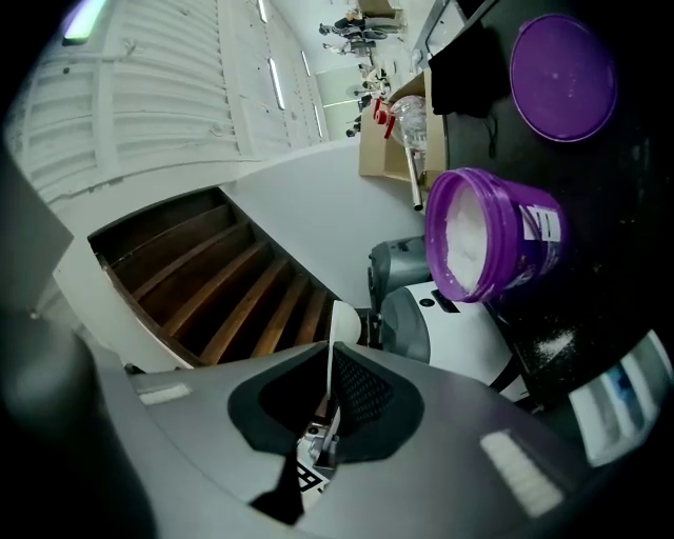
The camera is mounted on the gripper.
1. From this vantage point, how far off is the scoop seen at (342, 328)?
approx. 0.12 metres
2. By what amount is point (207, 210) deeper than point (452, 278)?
approx. 1.02 metres
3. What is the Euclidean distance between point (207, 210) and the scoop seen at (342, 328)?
approx. 1.74 metres
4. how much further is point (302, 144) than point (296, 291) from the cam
approx. 1.90 metres
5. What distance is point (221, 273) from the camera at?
approx. 1.06 metres
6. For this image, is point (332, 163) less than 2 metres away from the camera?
yes
